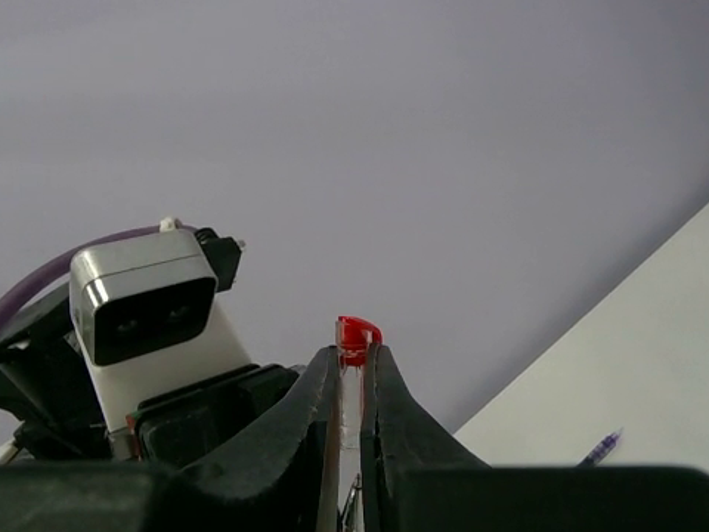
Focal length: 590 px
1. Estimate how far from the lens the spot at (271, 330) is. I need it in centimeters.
65.4 centimeters.
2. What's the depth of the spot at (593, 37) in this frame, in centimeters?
57.6 centimeters.
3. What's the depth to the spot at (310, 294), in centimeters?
64.3 centimeters.
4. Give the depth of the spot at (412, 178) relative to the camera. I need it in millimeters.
610 millimeters.
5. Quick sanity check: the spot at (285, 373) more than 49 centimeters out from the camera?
No.
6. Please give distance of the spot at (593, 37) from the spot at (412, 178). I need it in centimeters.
22.5 centimeters.
